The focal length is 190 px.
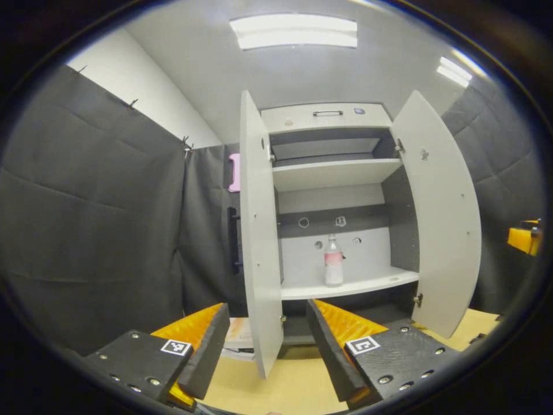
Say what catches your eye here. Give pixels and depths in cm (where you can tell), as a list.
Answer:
- white cabinet (332, 173): 67.5 cm
- clear bottle (333, 261)

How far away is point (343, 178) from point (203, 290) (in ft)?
3.439

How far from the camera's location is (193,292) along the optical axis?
965 millimetres

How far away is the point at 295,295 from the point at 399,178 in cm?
62.9

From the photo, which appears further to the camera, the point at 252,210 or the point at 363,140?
the point at 363,140

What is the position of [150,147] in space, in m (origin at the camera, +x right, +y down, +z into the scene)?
(-0.811, -0.450, 0.933)

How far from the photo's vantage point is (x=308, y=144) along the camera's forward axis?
0.742m

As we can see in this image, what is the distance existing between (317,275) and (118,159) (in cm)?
122.9

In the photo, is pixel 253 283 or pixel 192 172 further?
pixel 192 172

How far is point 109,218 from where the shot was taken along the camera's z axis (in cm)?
61.6

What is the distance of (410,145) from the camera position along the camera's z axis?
474 millimetres

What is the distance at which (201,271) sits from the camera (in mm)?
991

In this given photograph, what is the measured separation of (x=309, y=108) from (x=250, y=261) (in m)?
0.686

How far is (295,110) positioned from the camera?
0.652m

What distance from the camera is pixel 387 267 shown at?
71.1 centimetres

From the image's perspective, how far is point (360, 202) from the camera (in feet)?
2.644

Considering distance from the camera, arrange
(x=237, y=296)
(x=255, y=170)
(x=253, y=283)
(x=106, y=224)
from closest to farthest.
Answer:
(x=253, y=283)
(x=255, y=170)
(x=106, y=224)
(x=237, y=296)

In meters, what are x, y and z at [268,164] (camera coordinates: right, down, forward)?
(-0.024, -0.159, 0.587)
